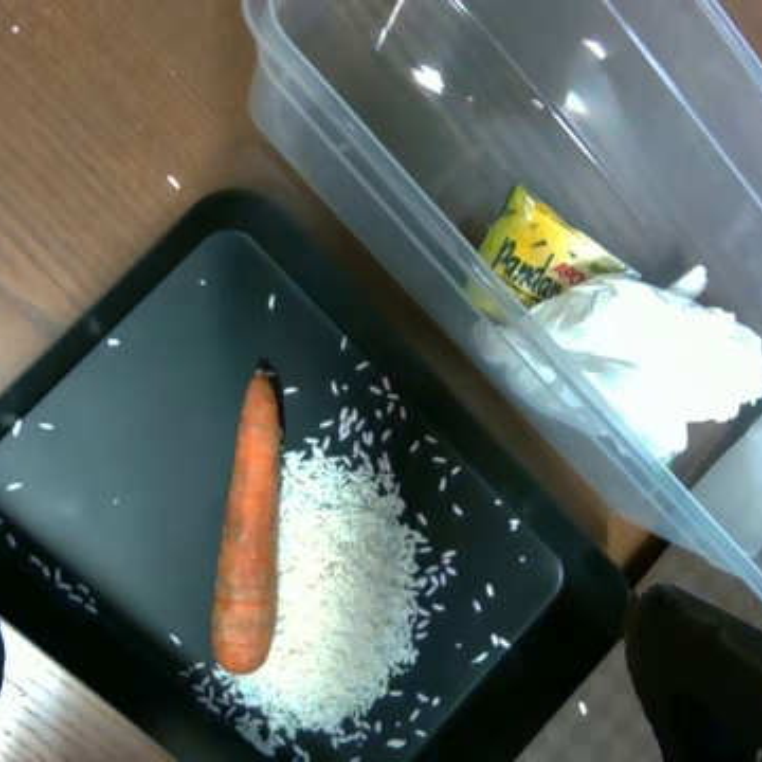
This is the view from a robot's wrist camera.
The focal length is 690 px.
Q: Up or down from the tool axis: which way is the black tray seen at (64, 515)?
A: down
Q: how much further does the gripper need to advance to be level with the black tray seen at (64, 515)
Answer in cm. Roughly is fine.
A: around 17 cm
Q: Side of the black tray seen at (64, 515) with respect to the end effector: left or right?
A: left
